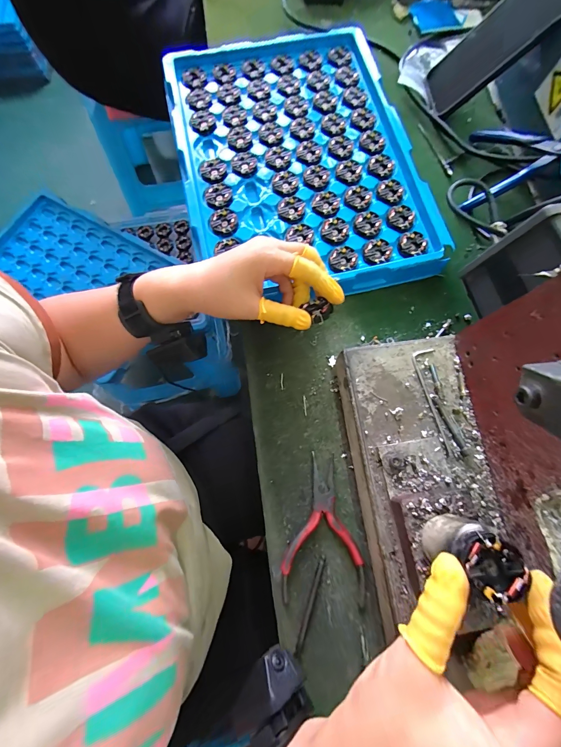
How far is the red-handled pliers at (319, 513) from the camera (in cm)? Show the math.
Edges: (312, 453), (363, 607)
Actual span parallel to the image plane ≈ 14.6 cm
Span in the image = √((363 − 312)² + (607 − 453)²) = 162 px
Focal length ≈ 310 px
Depth = focal length × actual span / span in the image = 310 × 14.6 / 162 = 27.9 cm
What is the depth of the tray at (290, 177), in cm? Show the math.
Edges: (295, 34), (346, 294)
Actual span parallel to the image plane ≈ 32.1 cm
Span in the image = √((346 − 295)² + (294 − 34)²) = 265 px
Depth = focal length × actual span / span in the image = 310 × 32.1 / 265 = 37.6 cm
